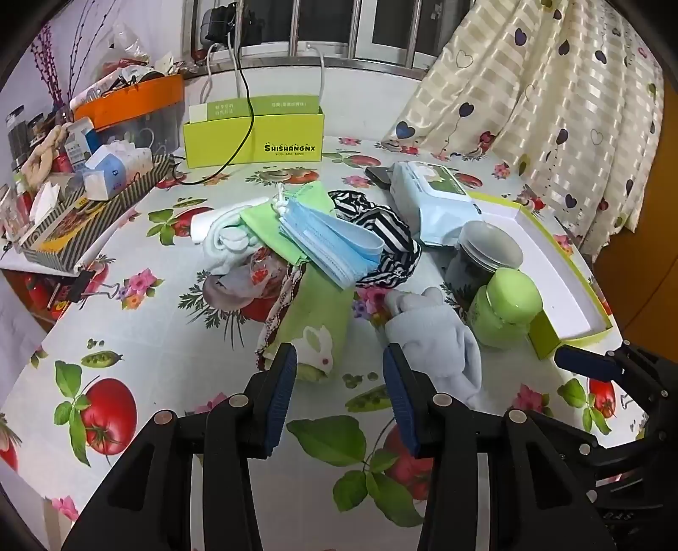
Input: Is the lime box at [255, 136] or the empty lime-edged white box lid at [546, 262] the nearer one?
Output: the empty lime-edged white box lid
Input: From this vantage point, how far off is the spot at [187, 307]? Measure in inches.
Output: 8.1 inches
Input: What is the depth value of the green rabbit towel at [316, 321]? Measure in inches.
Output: 6.6 inches
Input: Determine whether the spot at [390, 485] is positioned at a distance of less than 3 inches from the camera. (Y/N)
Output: N
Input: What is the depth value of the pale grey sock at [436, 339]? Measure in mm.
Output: 159 millimeters
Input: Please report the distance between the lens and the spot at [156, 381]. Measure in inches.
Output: 6.1 inches
